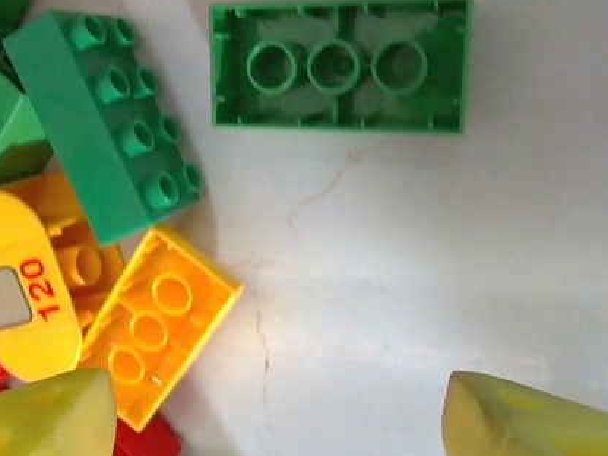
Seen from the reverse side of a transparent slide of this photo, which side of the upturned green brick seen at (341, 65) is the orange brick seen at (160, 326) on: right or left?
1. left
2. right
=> 2.
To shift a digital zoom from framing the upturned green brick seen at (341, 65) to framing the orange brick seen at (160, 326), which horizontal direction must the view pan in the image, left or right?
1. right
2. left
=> 2.
